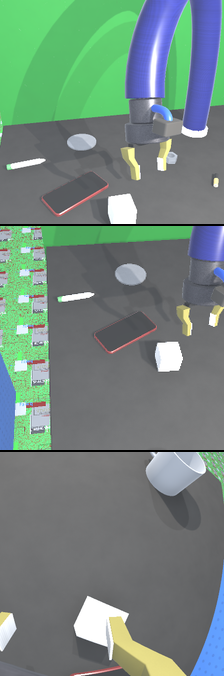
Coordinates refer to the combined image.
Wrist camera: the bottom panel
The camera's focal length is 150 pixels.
Operator: the mug at (172, 468) further than 10 centimetres from cam
(a) Yes
(b) No
Robot: (a)
Operator: What is the true 3D distance from the block at (95, 620) to the mug at (172, 468)?
(a) 25.4 centimetres
(b) 47.5 centimetres
Robot: (a)
Operator: Determine whether point (175, 533) or the block at (95, 620) is closer to the camera.
(a) point (175, 533)
(b) the block at (95, 620)
Robot: (b)
Operator: How far into the scene is point (75, 482), counting from the camera?
(a) 43.2 centimetres
(b) 165.9 centimetres
(c) 84.6 centimetres
(d) 22.0 centimetres
Robot: (d)
Operator: What distance separates point (93, 551) from the camera?
(a) 21.5 centimetres
(b) 38.3 centimetres
Robot: (a)
Operator: For the log: distance between point (175, 533) and point (96, 543)?
(a) 58.2 centimetres
(b) 29.8 centimetres
(c) 15.2 centimetres
Robot: (c)
Operator: Depth to point (96, 543), please.
(a) 11.2 centimetres
(b) 21.8 centimetres
(c) 42.4 centimetres
Robot: (b)
